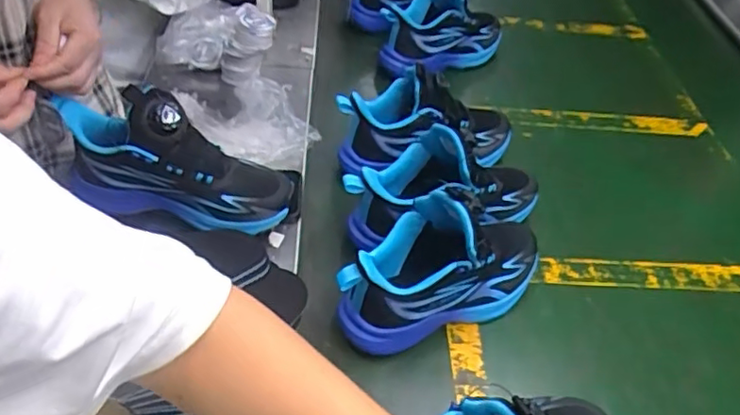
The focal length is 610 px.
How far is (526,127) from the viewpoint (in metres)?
0.90

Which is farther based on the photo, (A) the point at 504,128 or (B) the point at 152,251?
(A) the point at 504,128

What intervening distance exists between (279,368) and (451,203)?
0.27 meters

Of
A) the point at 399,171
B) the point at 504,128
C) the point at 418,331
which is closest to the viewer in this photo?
the point at 418,331

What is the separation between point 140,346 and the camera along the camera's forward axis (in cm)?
30.2

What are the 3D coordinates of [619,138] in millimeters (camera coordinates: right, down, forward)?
(374, -104, 913)

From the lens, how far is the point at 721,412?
23.47 inches

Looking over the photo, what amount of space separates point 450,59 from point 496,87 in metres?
0.09

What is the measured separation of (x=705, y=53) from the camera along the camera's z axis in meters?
1.13

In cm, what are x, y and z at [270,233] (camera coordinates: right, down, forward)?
(-11.0, 2.9, 67.1)

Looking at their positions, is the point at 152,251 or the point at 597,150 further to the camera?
the point at 597,150

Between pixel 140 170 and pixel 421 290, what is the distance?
0.985 ft

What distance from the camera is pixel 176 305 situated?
308mm

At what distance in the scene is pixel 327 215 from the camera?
73.9 cm

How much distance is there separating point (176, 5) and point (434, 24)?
418 millimetres

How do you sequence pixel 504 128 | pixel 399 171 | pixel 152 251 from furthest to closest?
pixel 504 128
pixel 399 171
pixel 152 251

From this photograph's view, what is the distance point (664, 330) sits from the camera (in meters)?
0.66

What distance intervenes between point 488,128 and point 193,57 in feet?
1.44

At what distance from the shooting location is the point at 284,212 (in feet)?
2.12

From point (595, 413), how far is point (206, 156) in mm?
443

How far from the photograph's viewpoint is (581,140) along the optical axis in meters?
0.91

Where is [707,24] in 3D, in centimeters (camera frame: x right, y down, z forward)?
(63.8, -34.5, 115.3)

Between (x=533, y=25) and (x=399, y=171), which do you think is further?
(x=533, y=25)
